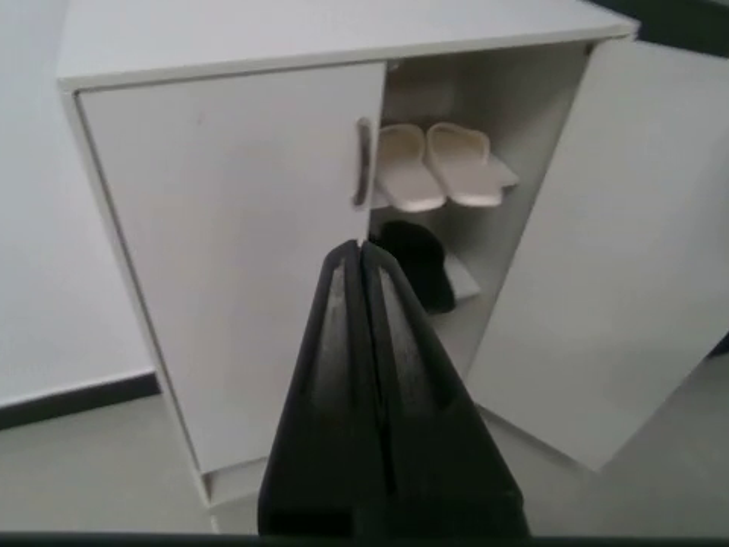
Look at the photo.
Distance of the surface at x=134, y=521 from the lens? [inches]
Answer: Approximately 31.8 in
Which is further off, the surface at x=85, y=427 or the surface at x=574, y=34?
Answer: The surface at x=85, y=427
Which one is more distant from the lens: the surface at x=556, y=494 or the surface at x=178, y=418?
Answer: The surface at x=556, y=494
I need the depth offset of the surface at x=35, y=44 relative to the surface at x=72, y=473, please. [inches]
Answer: Approximately -12.8 in
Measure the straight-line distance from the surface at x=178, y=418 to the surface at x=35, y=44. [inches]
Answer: Approximately 18.1 in
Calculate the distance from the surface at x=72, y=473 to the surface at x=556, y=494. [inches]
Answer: Approximately 34.9 in
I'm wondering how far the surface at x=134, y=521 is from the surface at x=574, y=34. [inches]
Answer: Approximately 36.4 in
